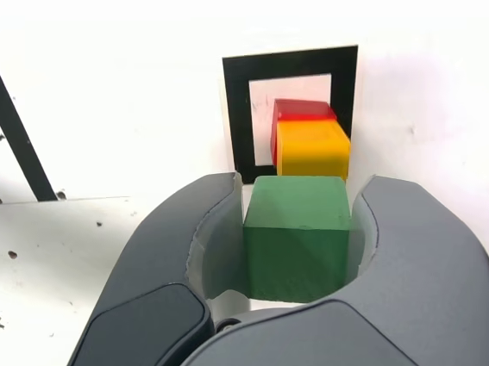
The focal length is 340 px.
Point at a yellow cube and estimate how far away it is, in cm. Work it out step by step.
Position in the image: (314, 148)
Edges: (277, 150), (349, 150)
Size in pixels = 349 - 277 = 72 px
Real size ≈ 4.4 cm
Depth = focal length · real size / size in pixels = 340 · 4.4 / 72 = 20.8 cm
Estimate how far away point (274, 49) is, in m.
0.241
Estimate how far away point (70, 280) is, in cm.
37.0
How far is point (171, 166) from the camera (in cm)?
29.3
